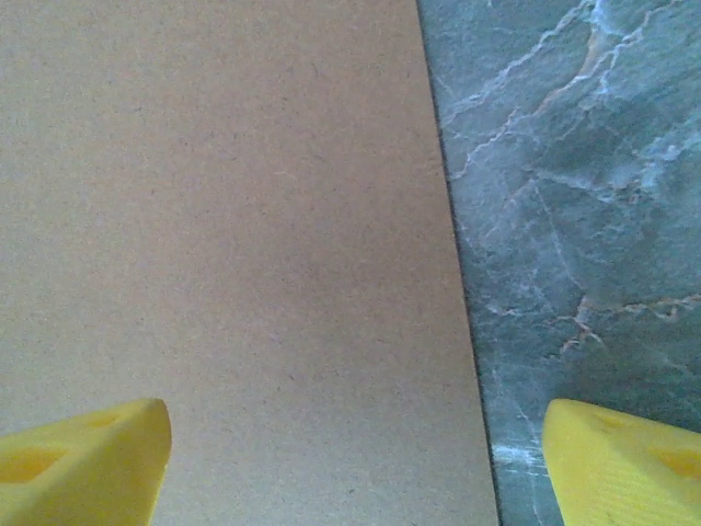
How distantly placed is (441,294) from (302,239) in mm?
39

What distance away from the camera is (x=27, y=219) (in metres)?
0.157

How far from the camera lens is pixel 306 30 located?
101mm

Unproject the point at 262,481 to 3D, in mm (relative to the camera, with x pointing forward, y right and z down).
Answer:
(137, -30, 72)

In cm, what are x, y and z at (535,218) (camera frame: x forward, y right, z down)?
(8.8, 3.7, -0.8)

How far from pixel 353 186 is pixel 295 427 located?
7.4cm

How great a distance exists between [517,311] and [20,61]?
176 mm

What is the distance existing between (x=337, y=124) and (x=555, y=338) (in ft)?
0.225

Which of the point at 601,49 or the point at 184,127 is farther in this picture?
the point at 184,127

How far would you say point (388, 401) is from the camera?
111 mm

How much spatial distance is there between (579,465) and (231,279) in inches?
3.77

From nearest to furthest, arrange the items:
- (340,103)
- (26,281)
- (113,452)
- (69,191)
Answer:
1. (113,452)
2. (340,103)
3. (69,191)
4. (26,281)

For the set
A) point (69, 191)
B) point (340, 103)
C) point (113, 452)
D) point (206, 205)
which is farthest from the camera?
point (69, 191)

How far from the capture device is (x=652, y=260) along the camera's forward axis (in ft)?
0.262

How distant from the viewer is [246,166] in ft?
0.376

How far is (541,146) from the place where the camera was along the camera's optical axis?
8.5 cm

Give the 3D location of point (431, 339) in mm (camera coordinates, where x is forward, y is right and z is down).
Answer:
(102, 18, 19)

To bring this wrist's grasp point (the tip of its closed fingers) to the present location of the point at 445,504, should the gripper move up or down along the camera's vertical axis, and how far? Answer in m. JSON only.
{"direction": "down", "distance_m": 0.027}

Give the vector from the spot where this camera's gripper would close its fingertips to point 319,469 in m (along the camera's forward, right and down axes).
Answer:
(0.033, -0.011, 0.027)

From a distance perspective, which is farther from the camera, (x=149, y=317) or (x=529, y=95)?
(x=149, y=317)

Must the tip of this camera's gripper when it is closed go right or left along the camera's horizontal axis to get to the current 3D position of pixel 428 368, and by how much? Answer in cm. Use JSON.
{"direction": "right", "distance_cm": 1.8}

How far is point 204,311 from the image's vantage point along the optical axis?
13.1 cm

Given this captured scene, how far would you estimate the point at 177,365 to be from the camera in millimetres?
139

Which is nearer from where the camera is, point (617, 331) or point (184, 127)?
point (617, 331)

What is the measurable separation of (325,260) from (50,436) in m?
0.066

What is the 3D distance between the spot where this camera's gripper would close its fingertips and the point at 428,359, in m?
0.023

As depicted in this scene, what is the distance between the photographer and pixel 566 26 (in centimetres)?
7.9
